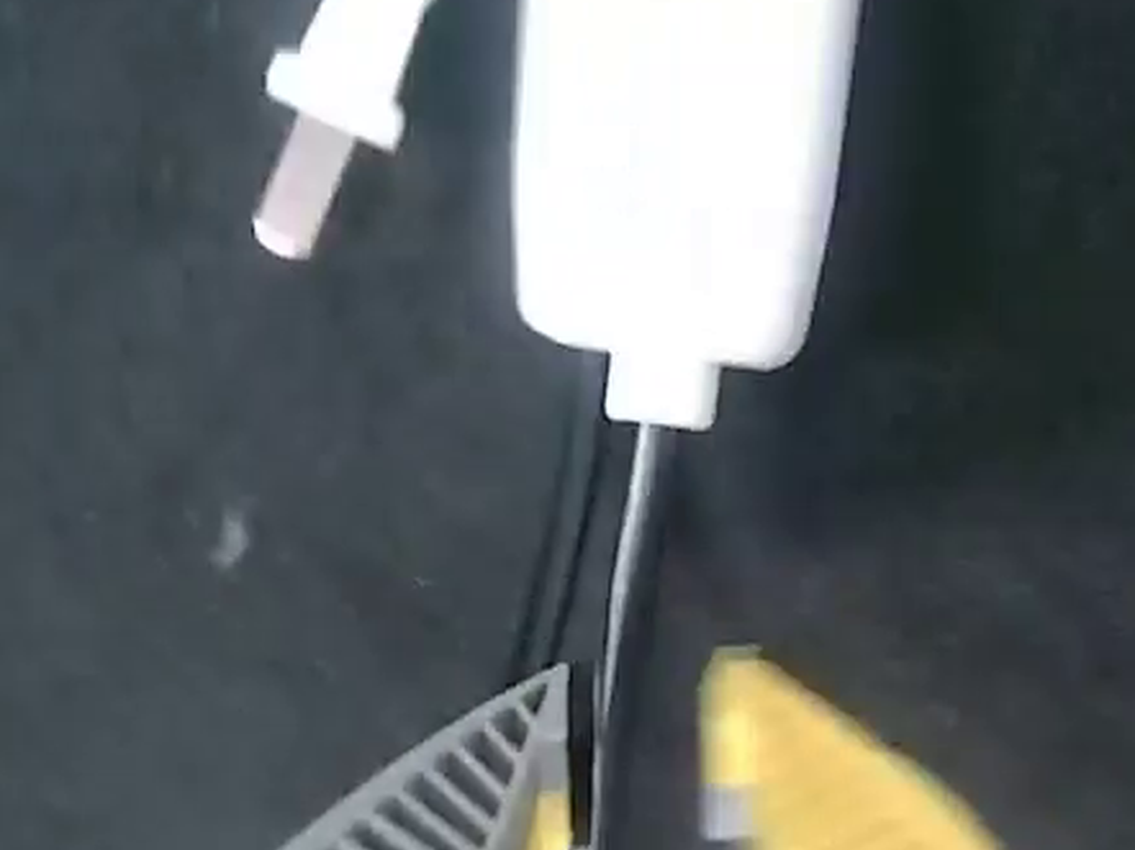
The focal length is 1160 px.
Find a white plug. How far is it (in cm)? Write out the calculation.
Location: (689, 42)
Edge pixels: (513, 162), (837, 177)
Apparent span = √((837 − 513)² + (177 − 162)²) = 324 px
Real span ≈ 3.1 cm
Distance from the camera = focal length × real span / apparent span = 1160 × 3.1 / 324 = 11.1 cm
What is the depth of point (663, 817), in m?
0.160
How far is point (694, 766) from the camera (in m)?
0.156
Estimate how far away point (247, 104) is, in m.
0.146
